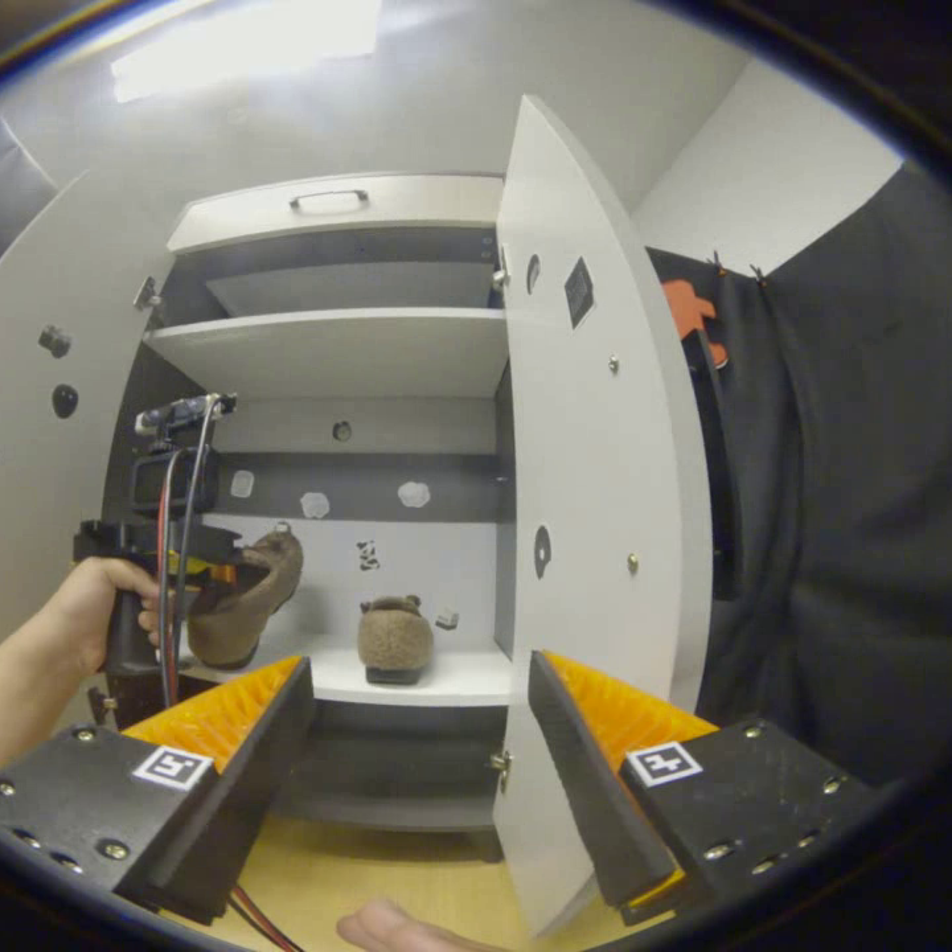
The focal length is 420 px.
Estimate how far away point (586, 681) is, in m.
0.116
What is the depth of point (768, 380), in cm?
75.1
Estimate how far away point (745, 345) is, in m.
0.768
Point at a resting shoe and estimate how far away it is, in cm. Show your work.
Pixel: (394, 637)
Endpoints: (357, 641), (433, 641)
Size in the image = 433 - 357 = 76 px
Physical size ≈ 7.6 cm
Depth = focal length × physical size / size in the image = 420 × 7.6 / 76 = 42.0 cm
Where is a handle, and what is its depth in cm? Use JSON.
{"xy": [328, 201], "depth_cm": 47.1}
